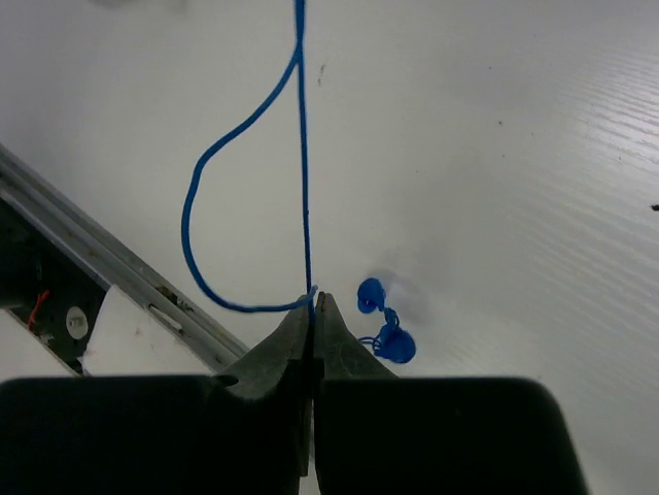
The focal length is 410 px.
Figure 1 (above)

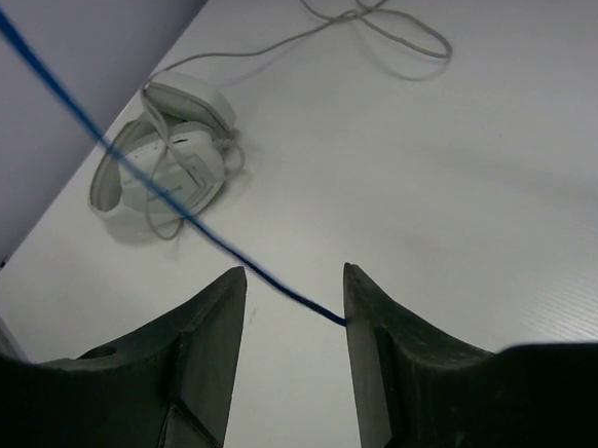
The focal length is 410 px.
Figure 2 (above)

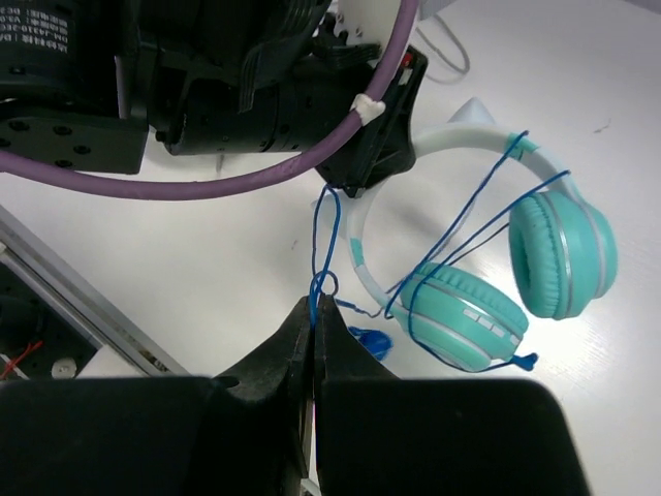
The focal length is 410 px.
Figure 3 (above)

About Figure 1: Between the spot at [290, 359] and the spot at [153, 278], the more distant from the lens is the spot at [153, 278].
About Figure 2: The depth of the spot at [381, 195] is 0.360 m.
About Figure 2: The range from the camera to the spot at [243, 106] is 0.509 m.
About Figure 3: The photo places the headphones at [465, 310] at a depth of 0.271 m.
